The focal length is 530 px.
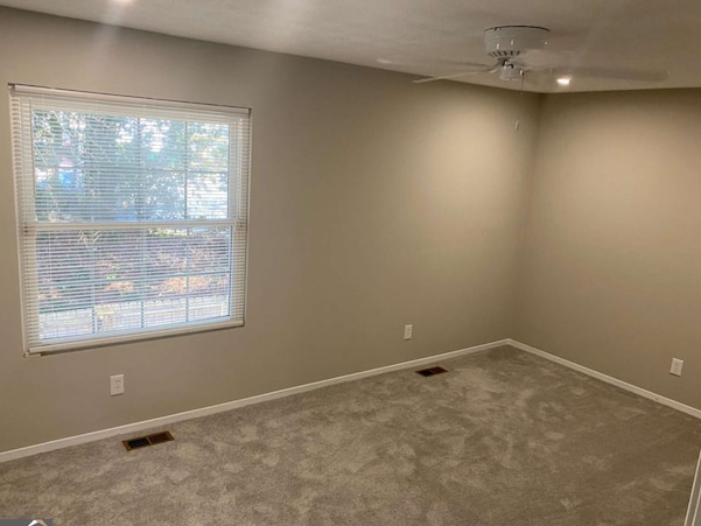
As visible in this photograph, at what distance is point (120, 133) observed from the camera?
111 inches

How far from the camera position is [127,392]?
122 inches

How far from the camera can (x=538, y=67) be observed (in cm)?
305

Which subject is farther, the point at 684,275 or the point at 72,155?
the point at 684,275

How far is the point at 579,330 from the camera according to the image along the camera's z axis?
454 cm

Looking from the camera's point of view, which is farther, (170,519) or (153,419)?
(153,419)

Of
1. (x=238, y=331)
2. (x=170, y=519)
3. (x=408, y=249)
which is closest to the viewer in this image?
(x=170, y=519)

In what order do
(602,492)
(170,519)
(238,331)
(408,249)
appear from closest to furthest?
1. (170,519)
2. (602,492)
3. (238,331)
4. (408,249)

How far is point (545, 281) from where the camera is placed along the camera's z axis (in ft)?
15.7

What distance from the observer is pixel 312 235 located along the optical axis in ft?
11.9

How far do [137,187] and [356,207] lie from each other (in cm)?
151

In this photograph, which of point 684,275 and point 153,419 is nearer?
point 153,419

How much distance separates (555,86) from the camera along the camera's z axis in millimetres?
3919

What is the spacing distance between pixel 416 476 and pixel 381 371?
4.61 ft

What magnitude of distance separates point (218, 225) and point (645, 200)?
3181 mm

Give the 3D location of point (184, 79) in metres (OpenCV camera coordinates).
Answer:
(-0.93, -1.03, 2.94)

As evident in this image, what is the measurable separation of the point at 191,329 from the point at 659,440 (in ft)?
10.2

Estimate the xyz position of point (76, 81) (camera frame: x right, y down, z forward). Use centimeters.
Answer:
(-138, -92, 264)

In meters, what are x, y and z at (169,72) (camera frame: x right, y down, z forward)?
(-1.00, -1.05, 2.89)

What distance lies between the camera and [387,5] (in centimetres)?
201

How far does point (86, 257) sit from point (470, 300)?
3145 mm

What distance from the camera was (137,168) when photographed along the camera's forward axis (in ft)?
9.48

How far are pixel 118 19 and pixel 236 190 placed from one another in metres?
1.11
